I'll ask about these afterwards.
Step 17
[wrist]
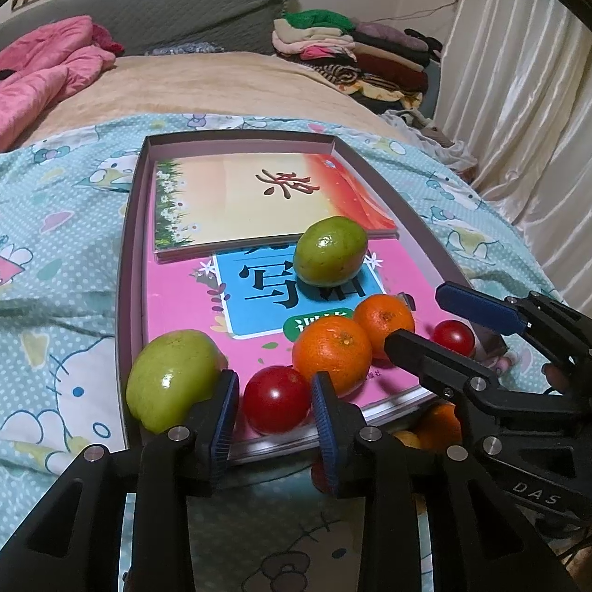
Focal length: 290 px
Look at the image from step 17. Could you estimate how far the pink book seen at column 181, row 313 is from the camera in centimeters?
Approximately 16.4 cm
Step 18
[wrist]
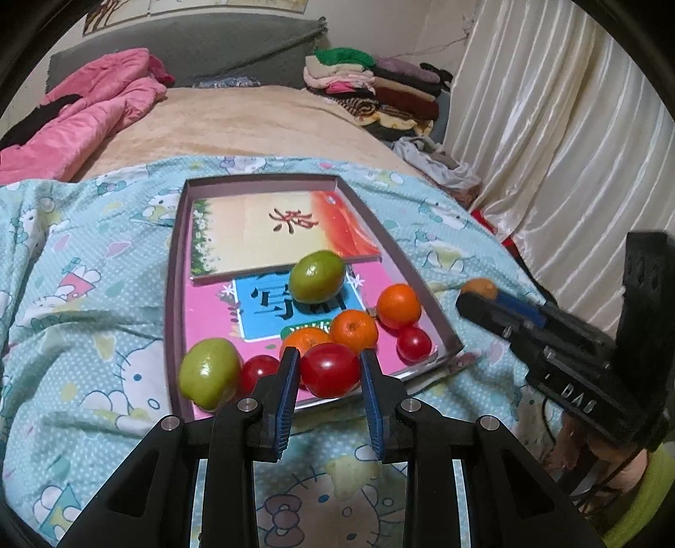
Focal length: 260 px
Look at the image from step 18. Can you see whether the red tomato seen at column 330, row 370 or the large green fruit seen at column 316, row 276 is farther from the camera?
The large green fruit
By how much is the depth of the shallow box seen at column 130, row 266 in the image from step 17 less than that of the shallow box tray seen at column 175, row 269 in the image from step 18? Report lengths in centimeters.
4.8 cm
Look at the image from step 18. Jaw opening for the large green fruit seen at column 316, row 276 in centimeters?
Approximately 4.6 cm
